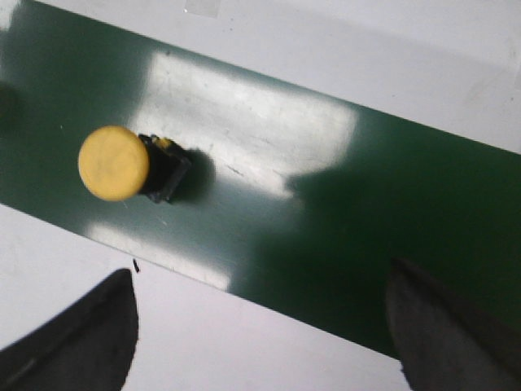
My fingers reach the yellow button once I move 0.078 metres to the left, 0.012 metres up and 0.099 metres forward.
